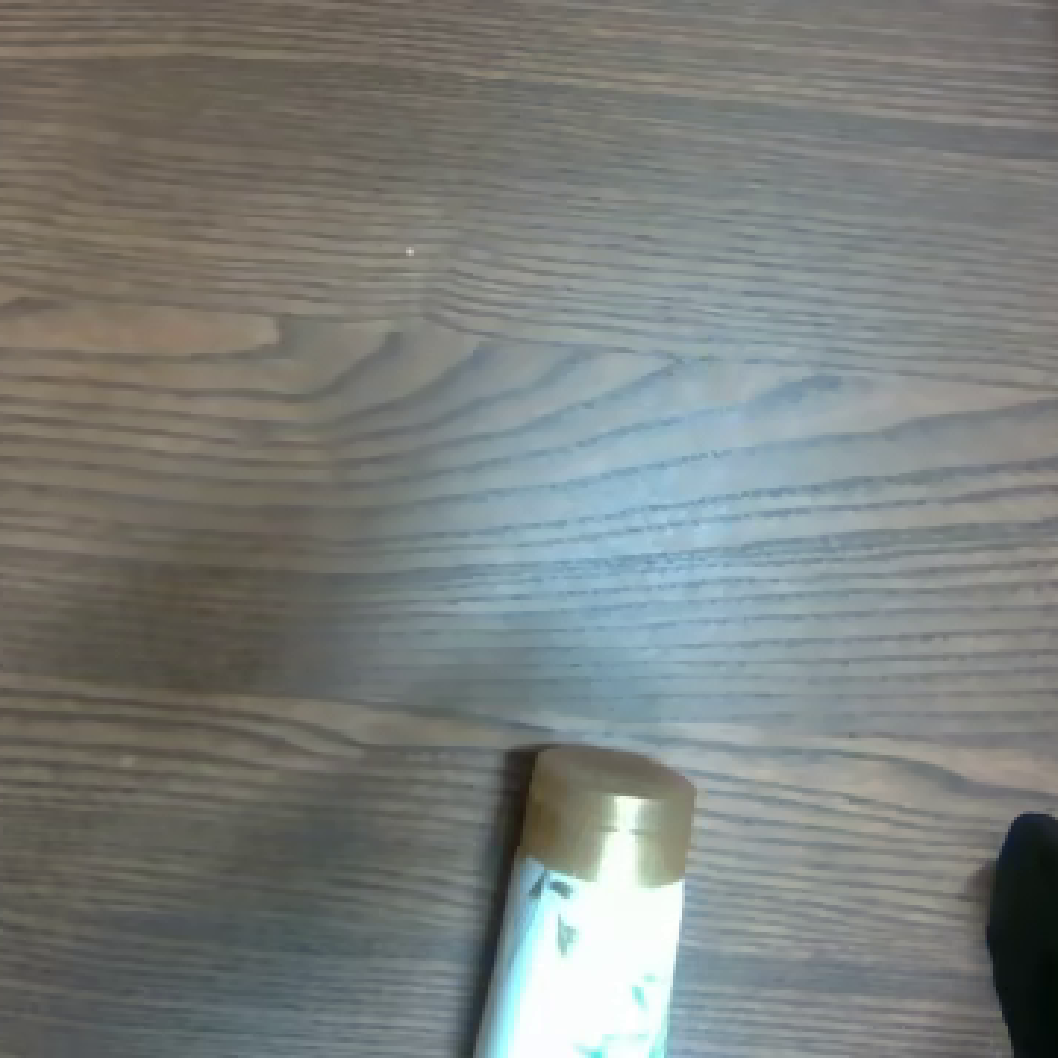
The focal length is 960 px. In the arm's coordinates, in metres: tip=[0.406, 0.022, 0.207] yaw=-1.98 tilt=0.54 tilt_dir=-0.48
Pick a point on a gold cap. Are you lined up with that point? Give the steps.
Gold cap: pixel (606, 803)
Where the gripper would land: (444, 692)
Offset right in the picture ≈ 0.044 m
Offset up in the picture ≈ -0.026 m
Picture right, in the arm's axes = (cos(yaw), sin(yaw)) = (cos(-1.98), sin(-1.98)) = (-0.398, -0.917)
Picture up, in the arm's axes = (-sin(yaw), cos(yaw)) = (0.917, -0.398)
Move = offset right * picture right + offset up * picture up = 0.044 * (-0.398, -0.917) + (-0.026) * (0.917, -0.398) = (-0.041, -0.030) m
Goal = tip + move = (0.406, 0.022) + (-0.041, -0.030) = (0.365, -0.008) m
Distance to move = sqrt((-0.041)^2 + (-0.030)^2) = 0.051 m
Lined up (within 0.02 m)? 0.051 >= 0.02, so no
